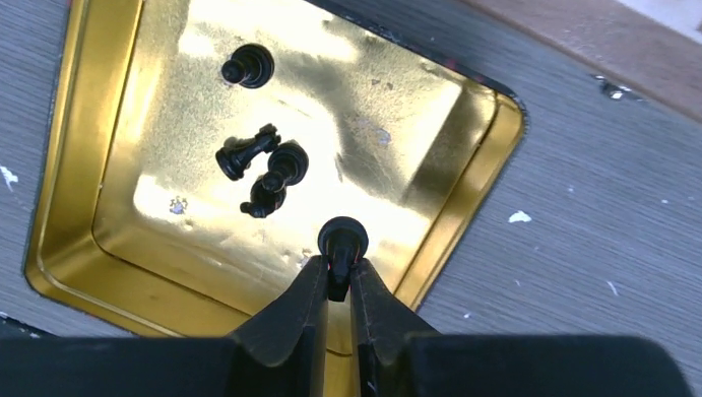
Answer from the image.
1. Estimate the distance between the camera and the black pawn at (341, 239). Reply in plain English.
The distance between the lens and the black pawn at (341, 239) is 14.4 cm.
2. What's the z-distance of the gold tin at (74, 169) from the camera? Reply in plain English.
Seen from the camera, the gold tin at (74, 169) lies at a depth of 20.2 cm.
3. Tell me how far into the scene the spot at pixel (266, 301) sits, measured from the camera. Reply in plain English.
The distance between the lens and the spot at pixel (266, 301) is 24.9 cm.
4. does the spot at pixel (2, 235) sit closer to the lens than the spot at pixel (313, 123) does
no
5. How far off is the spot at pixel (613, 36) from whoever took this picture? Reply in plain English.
The depth of the spot at pixel (613, 36) is 16.9 cm.
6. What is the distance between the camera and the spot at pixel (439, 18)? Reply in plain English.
The spot at pixel (439, 18) is at a depth of 19.7 cm.
